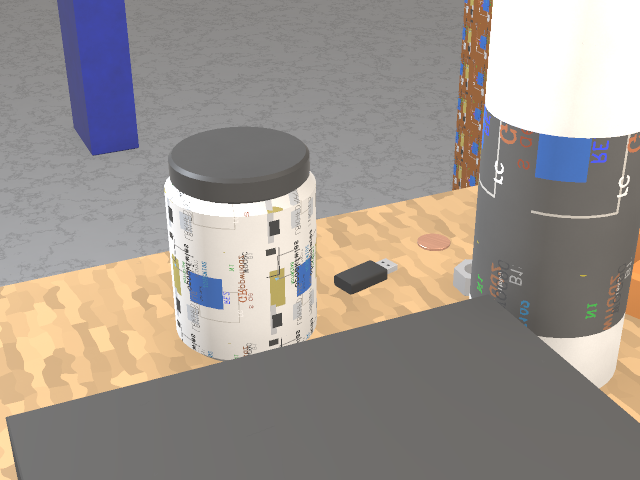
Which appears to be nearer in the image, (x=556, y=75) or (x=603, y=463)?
(x=603, y=463)

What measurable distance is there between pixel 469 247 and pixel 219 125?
250.9 centimetres

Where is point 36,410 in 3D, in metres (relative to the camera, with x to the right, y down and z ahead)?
(-0.129, 0.078, 0.437)

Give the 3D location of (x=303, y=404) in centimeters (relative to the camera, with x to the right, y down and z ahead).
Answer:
(-0.8, 7.6, 44.0)

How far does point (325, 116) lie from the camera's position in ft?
10.51

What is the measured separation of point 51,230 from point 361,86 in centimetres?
141.1

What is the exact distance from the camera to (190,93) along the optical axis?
341.2 cm

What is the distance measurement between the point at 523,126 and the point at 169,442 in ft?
0.74

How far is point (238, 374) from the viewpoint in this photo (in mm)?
461

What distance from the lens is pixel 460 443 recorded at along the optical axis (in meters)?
0.42

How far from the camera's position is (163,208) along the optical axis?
2586 millimetres

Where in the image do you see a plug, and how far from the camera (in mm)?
[364,275], 639 mm

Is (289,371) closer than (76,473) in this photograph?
No

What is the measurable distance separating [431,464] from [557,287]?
14.2 centimetres

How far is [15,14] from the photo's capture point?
4.39 meters

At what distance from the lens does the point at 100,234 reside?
8.048 feet

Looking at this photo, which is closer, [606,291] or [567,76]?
[567,76]

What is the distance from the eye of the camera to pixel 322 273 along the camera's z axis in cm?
65.8
